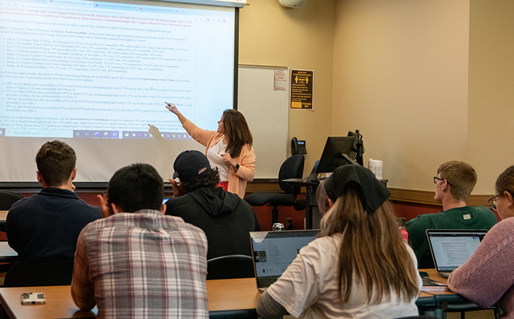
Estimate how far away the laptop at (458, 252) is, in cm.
216.6
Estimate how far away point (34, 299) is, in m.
1.59
